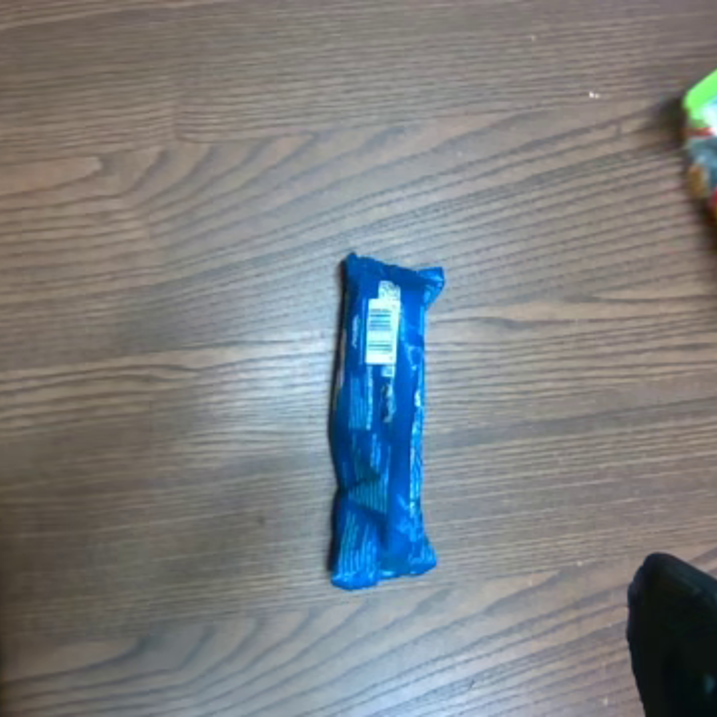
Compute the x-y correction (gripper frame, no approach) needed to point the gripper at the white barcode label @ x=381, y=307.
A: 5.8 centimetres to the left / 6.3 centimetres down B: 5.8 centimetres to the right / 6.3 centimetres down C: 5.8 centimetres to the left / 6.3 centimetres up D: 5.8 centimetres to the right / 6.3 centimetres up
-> B
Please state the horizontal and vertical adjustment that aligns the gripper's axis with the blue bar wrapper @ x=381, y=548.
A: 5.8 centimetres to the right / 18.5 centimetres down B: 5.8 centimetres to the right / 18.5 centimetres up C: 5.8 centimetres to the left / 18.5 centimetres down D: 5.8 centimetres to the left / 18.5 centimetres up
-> A
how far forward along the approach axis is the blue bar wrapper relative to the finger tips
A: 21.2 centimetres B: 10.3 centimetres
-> A
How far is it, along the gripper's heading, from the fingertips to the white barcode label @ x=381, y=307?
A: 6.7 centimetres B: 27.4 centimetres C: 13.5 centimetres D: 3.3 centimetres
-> B
